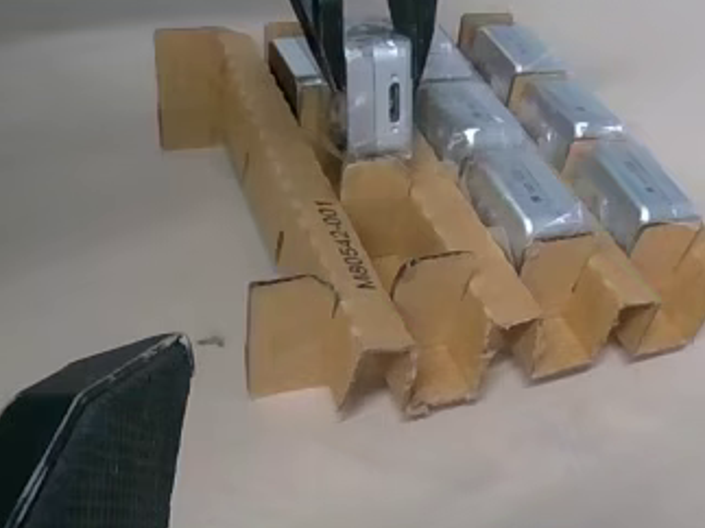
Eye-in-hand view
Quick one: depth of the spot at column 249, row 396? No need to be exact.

27 cm

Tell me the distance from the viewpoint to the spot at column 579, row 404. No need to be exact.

29 cm

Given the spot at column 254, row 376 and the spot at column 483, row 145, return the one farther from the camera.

The spot at column 483, row 145

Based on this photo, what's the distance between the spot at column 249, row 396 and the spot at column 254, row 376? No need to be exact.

1 cm

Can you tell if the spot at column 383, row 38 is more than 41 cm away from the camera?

No

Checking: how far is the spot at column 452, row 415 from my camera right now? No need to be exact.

28 cm

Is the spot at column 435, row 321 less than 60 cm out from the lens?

Yes

